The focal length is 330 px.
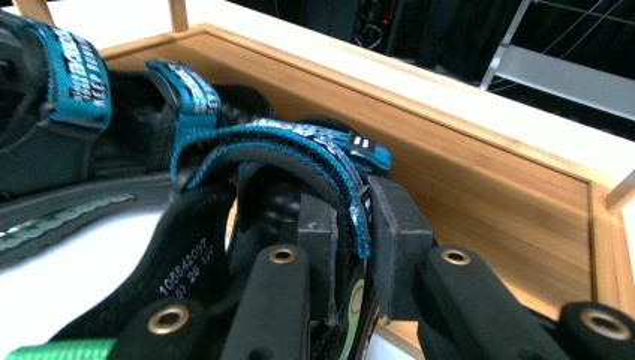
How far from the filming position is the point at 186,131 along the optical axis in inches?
6.20

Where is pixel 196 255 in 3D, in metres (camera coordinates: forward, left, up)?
(0.093, 0.034, -0.021)

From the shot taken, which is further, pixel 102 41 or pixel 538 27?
pixel 538 27

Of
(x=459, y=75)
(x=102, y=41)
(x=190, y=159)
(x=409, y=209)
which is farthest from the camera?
(x=459, y=75)

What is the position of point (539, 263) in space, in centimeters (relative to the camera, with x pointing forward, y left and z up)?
(19.2, -13.3, -4.9)

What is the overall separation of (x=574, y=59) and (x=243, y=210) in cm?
208.2

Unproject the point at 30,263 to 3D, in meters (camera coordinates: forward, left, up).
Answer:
(0.161, 0.142, -0.041)

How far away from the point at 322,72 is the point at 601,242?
0.272 metres

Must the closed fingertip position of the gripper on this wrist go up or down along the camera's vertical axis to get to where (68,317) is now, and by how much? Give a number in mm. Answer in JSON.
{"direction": "down", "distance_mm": 53}

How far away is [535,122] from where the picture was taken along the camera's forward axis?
336 millimetres

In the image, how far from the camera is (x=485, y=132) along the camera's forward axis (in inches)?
11.55

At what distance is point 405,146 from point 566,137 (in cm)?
18.5

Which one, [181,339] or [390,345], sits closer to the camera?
[181,339]

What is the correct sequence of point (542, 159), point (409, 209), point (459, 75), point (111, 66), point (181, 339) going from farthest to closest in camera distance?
point (459, 75), point (111, 66), point (542, 159), point (409, 209), point (181, 339)

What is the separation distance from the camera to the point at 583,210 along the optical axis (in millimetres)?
232

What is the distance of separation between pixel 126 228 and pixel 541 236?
254 millimetres

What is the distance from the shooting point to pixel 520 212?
22.3 cm

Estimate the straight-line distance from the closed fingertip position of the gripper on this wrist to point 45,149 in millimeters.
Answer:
127

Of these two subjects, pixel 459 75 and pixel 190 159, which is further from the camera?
pixel 459 75

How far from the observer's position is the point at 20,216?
14.7 centimetres

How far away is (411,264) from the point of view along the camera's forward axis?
72 millimetres

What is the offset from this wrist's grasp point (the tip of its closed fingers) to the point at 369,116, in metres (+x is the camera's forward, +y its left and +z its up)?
(0.182, -0.039, 0.067)

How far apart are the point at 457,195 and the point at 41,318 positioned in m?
0.243

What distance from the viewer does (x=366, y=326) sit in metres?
0.098

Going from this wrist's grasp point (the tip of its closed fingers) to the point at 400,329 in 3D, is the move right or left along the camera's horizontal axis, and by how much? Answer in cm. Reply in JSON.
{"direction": "right", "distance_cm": 3.0}

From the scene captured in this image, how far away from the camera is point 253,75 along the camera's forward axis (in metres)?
0.327
